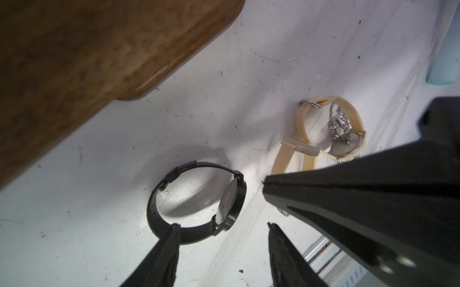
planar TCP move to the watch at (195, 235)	left: 26 mm, down: 39 mm
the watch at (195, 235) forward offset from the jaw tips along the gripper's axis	25 mm
